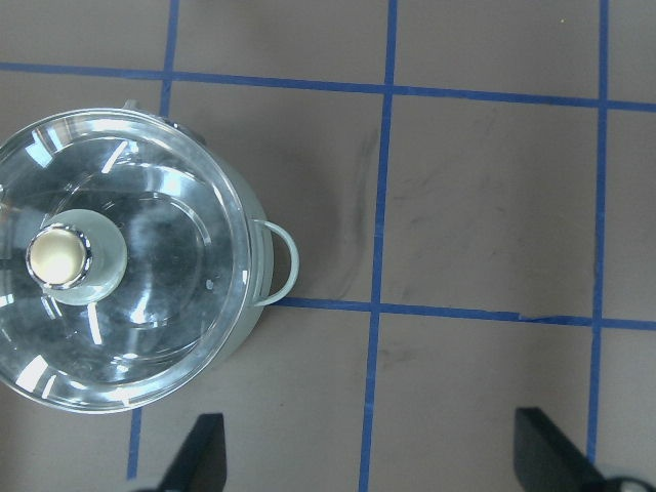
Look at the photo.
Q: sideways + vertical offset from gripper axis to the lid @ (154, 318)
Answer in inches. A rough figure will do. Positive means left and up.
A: [6, -1]
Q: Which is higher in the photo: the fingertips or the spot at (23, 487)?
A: the fingertips
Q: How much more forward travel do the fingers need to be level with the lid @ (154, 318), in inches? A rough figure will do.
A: 9
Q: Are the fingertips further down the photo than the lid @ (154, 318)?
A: yes
